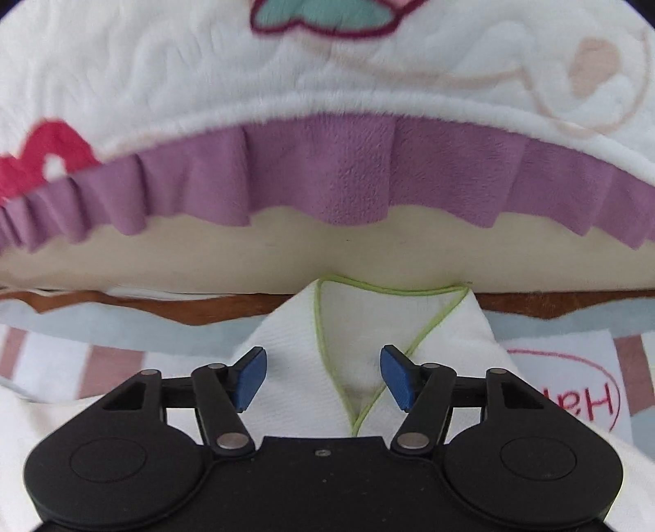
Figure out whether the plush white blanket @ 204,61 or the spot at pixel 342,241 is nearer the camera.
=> the plush white blanket @ 204,61
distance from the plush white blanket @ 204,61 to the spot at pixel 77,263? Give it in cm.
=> roughly 22.0 cm
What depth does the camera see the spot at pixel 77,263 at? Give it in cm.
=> roughly 20.8 cm
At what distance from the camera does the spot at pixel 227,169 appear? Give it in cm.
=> roughly 13.1 cm
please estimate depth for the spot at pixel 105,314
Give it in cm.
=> roughly 21.7 cm
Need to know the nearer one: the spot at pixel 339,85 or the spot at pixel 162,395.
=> the spot at pixel 162,395
